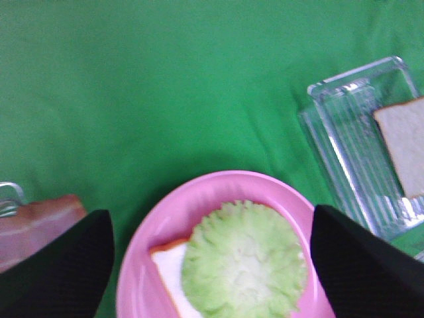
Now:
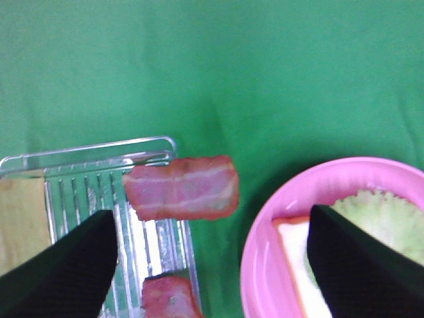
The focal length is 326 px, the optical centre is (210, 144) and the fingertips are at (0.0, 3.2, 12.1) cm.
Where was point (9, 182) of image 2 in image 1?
out of view
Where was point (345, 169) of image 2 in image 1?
[209, 185]
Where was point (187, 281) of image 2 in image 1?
out of view
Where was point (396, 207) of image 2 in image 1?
[256, 213]
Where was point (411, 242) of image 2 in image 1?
[274, 244]
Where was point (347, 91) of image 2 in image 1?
[203, 111]
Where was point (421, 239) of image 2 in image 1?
[282, 239]
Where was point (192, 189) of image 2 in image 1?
[42, 237]
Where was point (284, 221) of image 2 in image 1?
[158, 249]
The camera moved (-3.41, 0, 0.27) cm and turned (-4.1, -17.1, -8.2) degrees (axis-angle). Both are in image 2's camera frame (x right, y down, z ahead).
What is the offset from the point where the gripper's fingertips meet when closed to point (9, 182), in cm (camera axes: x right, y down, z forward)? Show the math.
Same point in image 1: out of view, so can't triangulate
Depth: about 25.1 cm
Right of the camera: about -15.3 cm
Down from the camera: about 2.9 cm
From the fingertips = (right, down, depth) - fingertips = (-15.3, 2.9, 25.1) - (0.0, 3.2, 12.1) = (-15.3, -0.3, 13.0) cm
Is that point where the fingertips would close? no
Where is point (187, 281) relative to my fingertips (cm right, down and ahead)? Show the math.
Same point in image 1: out of view, so can't triangulate
Depth: about 27.7 cm
Right of the camera: about -1.9 cm
Down from the camera: about 11.5 cm
From the fingertips = (right, down, depth) - fingertips = (-1.9, 11.5, 27.7) - (0.0, 3.2, 12.1) = (-1.9, 8.3, 15.6) cm
Is that point where the fingertips would close? no
